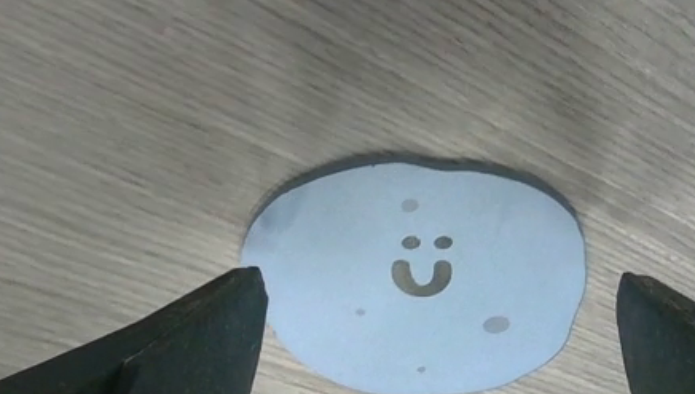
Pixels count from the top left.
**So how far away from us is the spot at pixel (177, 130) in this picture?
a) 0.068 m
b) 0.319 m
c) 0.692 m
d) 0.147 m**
d

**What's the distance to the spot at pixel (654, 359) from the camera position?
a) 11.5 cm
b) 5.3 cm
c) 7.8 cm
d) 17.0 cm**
a

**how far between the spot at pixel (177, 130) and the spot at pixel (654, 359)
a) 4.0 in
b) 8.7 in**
a

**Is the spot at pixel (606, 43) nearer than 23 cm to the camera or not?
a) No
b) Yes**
b

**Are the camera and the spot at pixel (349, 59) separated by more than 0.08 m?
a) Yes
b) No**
a

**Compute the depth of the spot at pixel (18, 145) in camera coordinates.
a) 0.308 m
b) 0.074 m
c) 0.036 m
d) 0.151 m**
d

